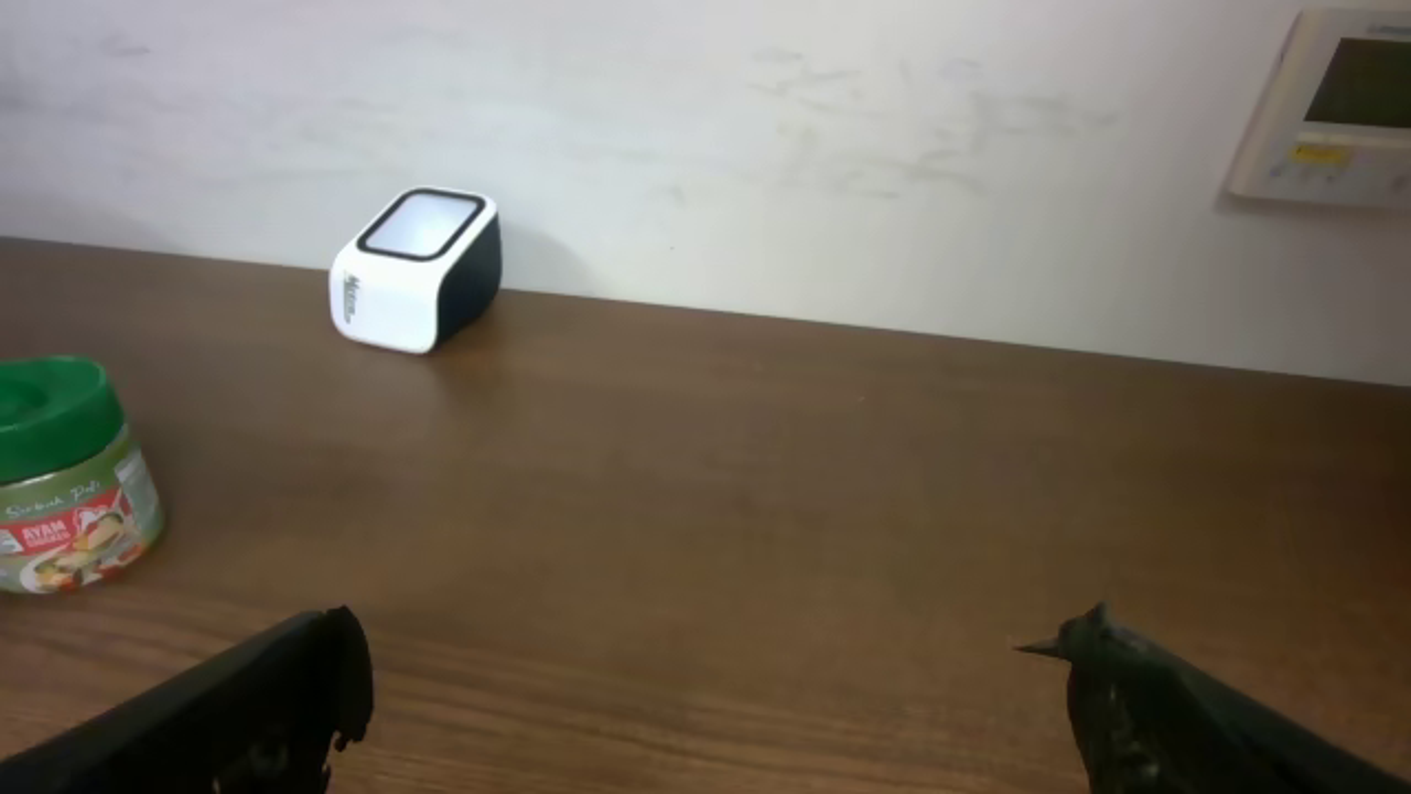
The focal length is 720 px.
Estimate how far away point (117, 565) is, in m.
0.317
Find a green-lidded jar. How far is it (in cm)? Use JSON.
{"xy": [80, 508], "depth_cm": 29.5}
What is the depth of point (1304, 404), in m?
0.553
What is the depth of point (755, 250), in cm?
59.9
